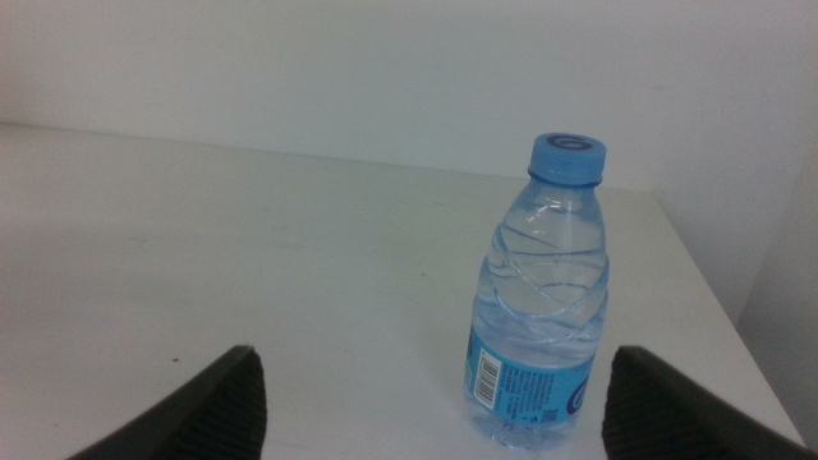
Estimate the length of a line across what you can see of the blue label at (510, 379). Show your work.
Physical size ≈ 5.6 cm
Opposite edges: (468, 370), (582, 396)
Apparent size = √((582 - 468)² + (396 - 370)²) = 117 px
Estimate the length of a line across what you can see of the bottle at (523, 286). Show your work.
Physical size ≈ 6.0 cm
Opposite edges: (479, 278), (606, 303)
Apparent size = √((606 - 479)² + (303 - 278)²) = 129 px
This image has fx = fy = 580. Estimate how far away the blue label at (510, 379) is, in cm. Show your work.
Depth = focal length · physical size / apparent size = 580 · 5.6 / 117 = 27.8 cm
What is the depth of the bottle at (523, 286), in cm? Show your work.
Depth = focal length · physical size / apparent size = 580 · 6.0 / 129 = 27.0 cm
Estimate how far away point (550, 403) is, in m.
0.28
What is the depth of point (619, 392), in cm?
11.1
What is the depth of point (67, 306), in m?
0.39
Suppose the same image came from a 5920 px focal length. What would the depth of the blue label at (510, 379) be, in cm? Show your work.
Depth = focal length · physical size / apparent size = 5920 · 5.6 / 117 = 283.4 cm
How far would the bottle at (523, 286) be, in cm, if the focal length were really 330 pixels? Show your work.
Depth = focal length · physical size / apparent size = 330 · 6.0 / 129 = 15.3 cm
